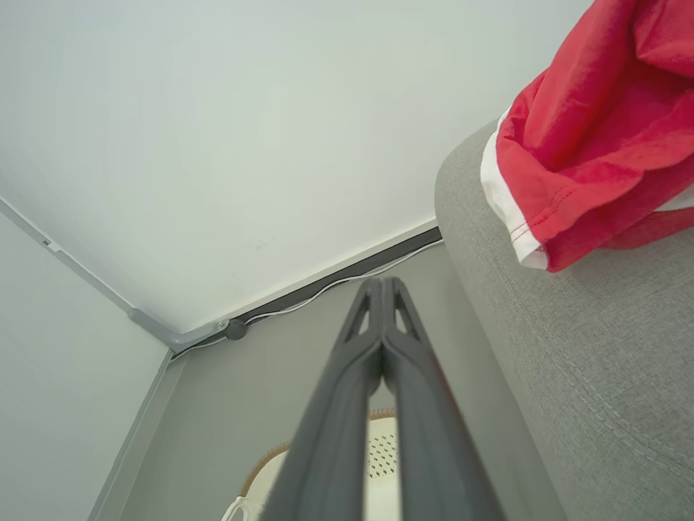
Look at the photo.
<question>What's the distance to the spot at 586,176 from the camera position in cm?</question>
<answer>I'd estimate 18.0 centimeters.</answer>
<question>Give the depth of the spot at 41,320 relative to the camera. Use cm.</question>
<answer>Close to 80.2 centimeters.</answer>
<question>How far into the scene is the spot at 499,184, counting from the camera in cm?</question>
<answer>Estimated at 20.9 centimeters.</answer>
<question>How far away from the viewer does the spot at 573,88 sit in cm?</question>
<answer>Close to 18.8 centimeters.</answer>
